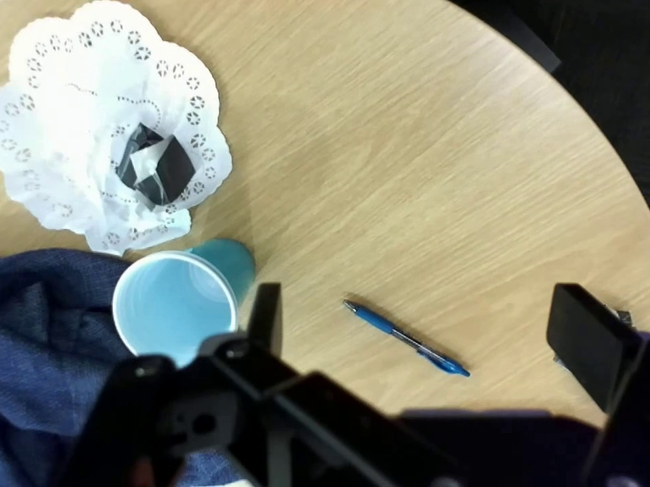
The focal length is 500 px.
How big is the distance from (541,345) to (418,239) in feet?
0.53

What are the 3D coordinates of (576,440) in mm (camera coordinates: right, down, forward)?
(45, 35, 90)

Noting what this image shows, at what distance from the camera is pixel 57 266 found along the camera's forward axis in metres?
0.51

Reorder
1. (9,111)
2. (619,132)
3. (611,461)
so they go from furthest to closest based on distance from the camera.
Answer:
(619,132) → (9,111) → (611,461)

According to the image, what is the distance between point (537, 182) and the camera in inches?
17.35

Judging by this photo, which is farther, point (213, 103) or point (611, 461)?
point (213, 103)

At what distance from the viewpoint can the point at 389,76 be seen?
42.9 centimetres

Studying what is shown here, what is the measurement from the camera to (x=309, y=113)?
0.44m

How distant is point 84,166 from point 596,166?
0.47 metres

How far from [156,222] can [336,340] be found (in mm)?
216

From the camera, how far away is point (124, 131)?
46.9 centimetres

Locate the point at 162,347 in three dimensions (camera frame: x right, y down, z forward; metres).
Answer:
(-0.134, 0.085, 0.407)

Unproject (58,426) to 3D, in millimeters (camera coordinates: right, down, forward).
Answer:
(-275, 189, 511)

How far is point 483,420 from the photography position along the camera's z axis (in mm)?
96

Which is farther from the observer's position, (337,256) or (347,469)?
(337,256)

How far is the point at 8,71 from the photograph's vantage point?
0.47m

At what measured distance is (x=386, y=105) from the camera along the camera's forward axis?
436 millimetres

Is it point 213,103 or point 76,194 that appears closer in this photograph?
point 213,103

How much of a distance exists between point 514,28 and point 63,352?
38.61 inches

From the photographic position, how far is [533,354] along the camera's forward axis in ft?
1.60

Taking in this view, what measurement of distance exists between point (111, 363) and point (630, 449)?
517mm

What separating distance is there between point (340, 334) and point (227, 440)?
15.09 inches

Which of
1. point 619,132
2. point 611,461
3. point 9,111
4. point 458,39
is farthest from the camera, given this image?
point 619,132
